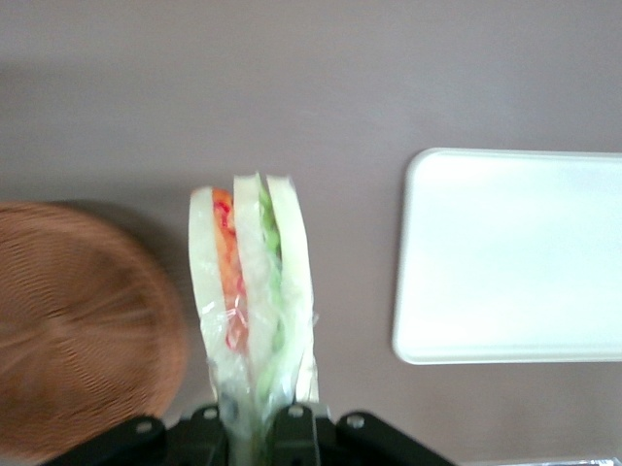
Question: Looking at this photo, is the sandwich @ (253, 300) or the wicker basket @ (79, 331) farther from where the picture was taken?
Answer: The wicker basket sits farther back.

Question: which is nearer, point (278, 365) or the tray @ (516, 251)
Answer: Point (278, 365) is the nearer one.

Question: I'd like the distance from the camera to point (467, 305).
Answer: 47.4 cm or so.

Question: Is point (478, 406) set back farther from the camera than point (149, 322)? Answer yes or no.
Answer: Yes

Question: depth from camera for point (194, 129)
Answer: About 40.5 cm from the camera.

